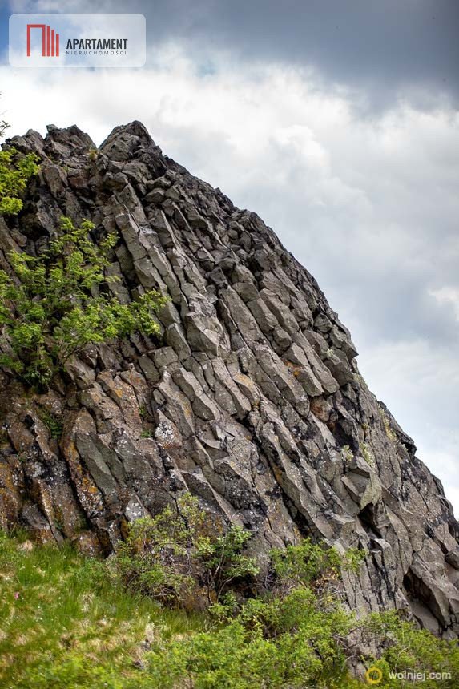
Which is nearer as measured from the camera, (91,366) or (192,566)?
(192,566)

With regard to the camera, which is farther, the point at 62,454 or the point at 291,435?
the point at 291,435

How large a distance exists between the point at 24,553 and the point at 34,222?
1962 centimetres

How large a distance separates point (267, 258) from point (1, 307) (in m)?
19.5

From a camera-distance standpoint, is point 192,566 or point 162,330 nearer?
point 192,566

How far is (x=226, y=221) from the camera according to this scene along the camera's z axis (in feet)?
114

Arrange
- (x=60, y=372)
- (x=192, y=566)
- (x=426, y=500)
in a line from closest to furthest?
(x=192, y=566)
(x=60, y=372)
(x=426, y=500)

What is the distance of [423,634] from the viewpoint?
14398 millimetres

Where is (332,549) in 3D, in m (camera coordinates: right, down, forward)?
(4.02, 8.03, 16.31)

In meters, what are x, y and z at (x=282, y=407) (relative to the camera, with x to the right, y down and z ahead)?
(3.00, 3.57, 23.62)

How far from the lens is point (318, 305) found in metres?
31.8

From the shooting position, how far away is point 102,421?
61.0ft

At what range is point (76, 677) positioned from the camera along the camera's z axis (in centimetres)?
743

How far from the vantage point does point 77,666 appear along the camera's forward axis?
7059 millimetres

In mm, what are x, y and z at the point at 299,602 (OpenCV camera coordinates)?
(2322, 8579, 13852)

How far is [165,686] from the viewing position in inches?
360

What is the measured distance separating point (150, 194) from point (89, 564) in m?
24.1

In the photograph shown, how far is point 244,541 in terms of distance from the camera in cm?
1712

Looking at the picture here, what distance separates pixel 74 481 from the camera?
16.9m

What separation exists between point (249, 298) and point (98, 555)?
18.0 m

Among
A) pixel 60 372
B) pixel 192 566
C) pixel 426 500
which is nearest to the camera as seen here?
pixel 192 566

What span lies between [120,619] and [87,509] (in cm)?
506

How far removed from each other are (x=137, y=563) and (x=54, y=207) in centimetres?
2265
